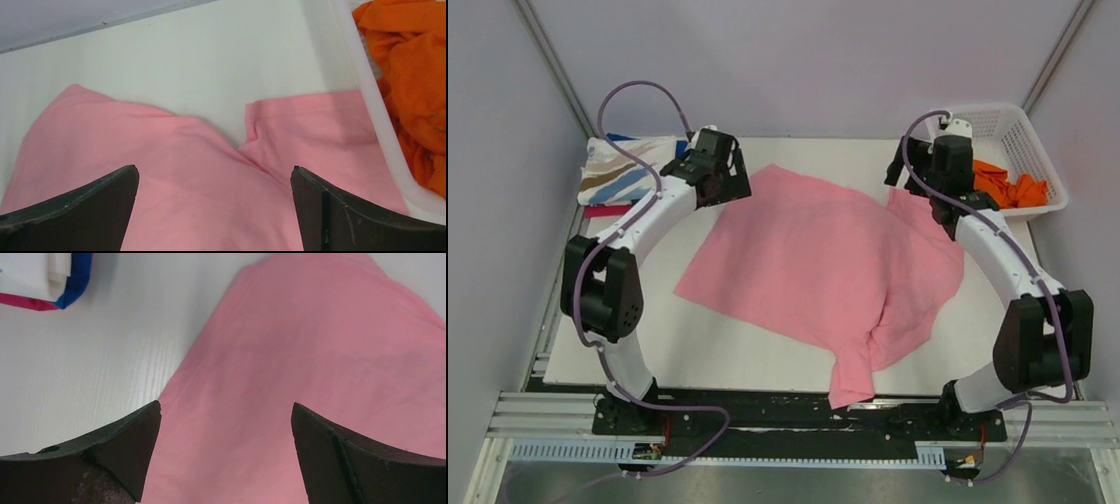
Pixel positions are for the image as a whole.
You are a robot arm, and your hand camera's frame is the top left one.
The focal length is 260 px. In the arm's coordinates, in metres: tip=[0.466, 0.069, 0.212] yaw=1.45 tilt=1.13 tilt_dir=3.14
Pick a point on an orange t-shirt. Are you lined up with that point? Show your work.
Orange t-shirt: at (430, 77)
Going straight down, the gripper lands at: (253, 189)
Gap right in the picture: about 0.182 m
Gap up in the picture: about 0.099 m
Picture right, in the arm's axes = (cos(yaw), sin(yaw)) = (cos(1.45), sin(1.45)) = (0.121, 0.993)
Picture up, in the arm's axes = (-sin(yaw), cos(yaw)) = (-0.993, 0.121)
Move = gap right * picture right + gap up * picture up = 0.182 * (0.121, 0.993) + 0.099 * (-0.993, 0.121) = (-0.076, 0.193) m
New position = tip + move = (0.466, 0.069) + (-0.076, 0.193) = (0.390, 0.262) m
Length of the move = sqrt((-0.076)^2 + 0.193^2) = 0.207 m
Lined up (within 0.02 m)? 0.207 >= 0.02, so no
